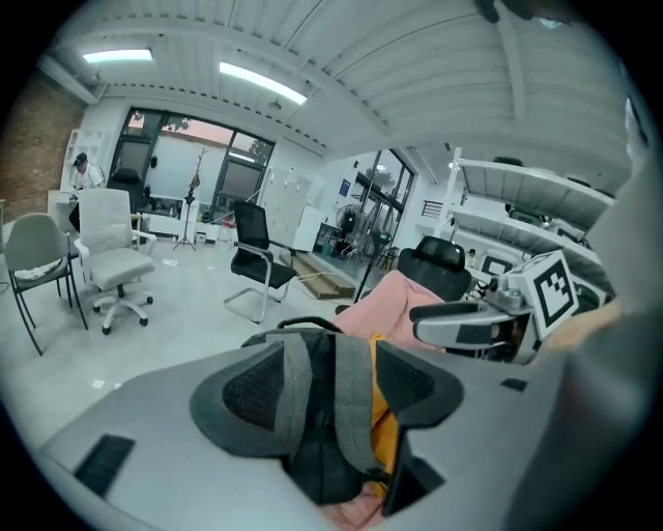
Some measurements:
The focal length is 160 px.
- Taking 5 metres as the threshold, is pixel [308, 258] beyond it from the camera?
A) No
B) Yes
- A) No
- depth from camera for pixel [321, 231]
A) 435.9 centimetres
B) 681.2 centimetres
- A) 435.9 centimetres
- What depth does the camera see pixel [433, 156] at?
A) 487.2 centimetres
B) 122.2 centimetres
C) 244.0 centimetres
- A) 487.2 centimetres
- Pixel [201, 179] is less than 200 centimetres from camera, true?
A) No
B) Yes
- A) No
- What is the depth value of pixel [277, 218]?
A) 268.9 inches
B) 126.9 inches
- B) 126.9 inches
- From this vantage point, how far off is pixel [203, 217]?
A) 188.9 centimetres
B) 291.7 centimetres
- B) 291.7 centimetres
